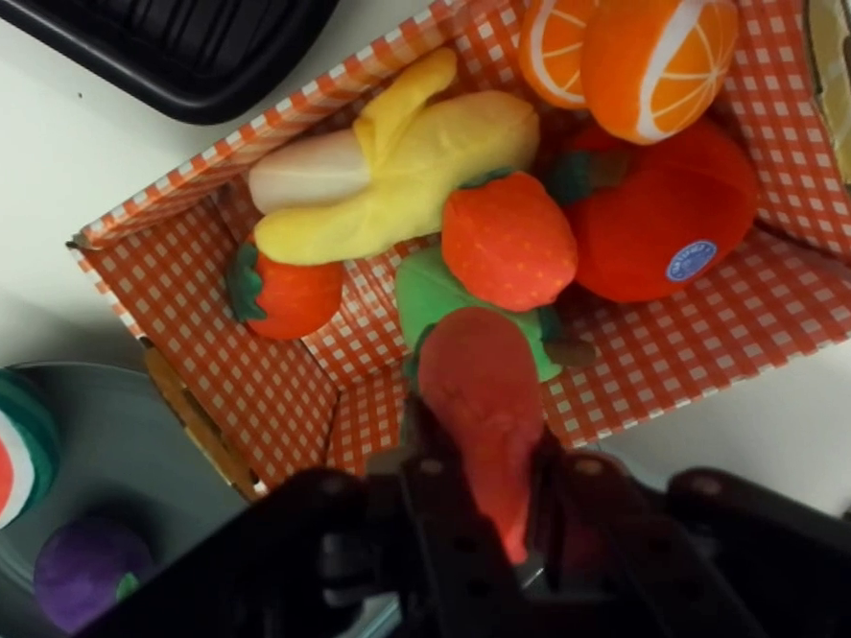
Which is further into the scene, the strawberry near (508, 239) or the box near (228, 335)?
the box

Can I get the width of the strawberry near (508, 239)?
0.049 m

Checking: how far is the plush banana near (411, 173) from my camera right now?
0.285 m

